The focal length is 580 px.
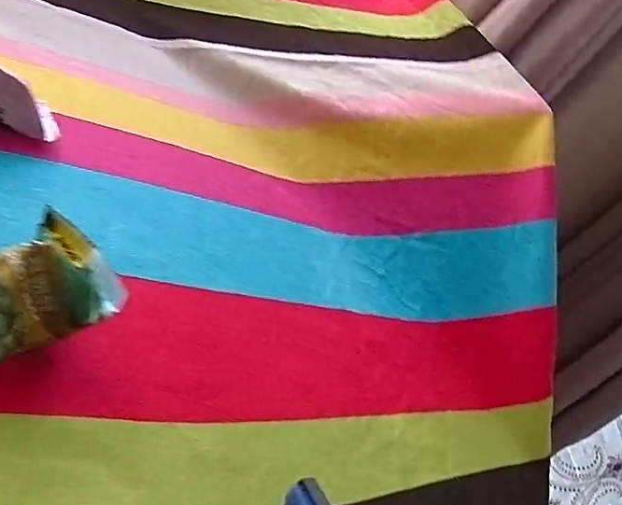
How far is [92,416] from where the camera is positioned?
18.6 cm

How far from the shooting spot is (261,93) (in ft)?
1.400

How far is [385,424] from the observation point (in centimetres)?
30.5

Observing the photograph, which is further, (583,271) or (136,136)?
(583,271)

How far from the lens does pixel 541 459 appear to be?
0.407 metres

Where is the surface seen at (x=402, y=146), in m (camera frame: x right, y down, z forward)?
(0.073, -0.082, 0.440)

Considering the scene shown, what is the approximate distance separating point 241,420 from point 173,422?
0.116ft

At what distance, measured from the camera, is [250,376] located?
25.5cm

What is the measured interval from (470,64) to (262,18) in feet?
0.629

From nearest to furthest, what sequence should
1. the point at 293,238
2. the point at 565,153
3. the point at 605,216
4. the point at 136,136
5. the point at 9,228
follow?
the point at 9,228 → the point at 136,136 → the point at 293,238 → the point at 565,153 → the point at 605,216

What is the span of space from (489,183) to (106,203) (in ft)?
1.011

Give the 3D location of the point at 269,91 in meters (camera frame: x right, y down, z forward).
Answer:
(-0.026, -0.122, 0.428)

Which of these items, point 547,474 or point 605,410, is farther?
point 605,410

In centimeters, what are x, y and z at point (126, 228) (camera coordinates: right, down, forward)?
(-8.6, -1.2, 26.2)

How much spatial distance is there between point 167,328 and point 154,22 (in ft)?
0.949

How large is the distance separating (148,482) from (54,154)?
0.167 meters

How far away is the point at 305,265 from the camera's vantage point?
13.73 inches

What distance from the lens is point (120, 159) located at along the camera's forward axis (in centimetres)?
29.6

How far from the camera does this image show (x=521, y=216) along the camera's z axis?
44.3 cm

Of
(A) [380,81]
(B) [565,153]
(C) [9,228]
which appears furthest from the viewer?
(B) [565,153]

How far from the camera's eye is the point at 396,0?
1.900ft

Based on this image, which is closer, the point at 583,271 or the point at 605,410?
the point at 605,410

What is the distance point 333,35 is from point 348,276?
0.245 meters
